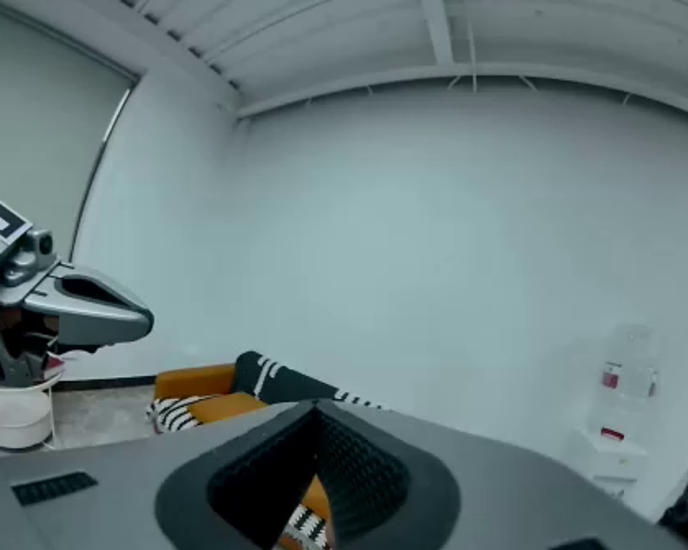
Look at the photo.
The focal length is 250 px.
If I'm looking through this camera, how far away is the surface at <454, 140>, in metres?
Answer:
Roughly 1.341 m from the viewpoint.
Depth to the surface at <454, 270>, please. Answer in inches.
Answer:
I'd estimate 48.1 in.
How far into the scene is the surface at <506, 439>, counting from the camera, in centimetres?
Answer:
Approximately 93.7 cm.
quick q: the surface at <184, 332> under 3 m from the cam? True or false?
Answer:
true
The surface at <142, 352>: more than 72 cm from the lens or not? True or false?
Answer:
true
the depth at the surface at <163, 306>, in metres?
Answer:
Approximately 1.770 m.
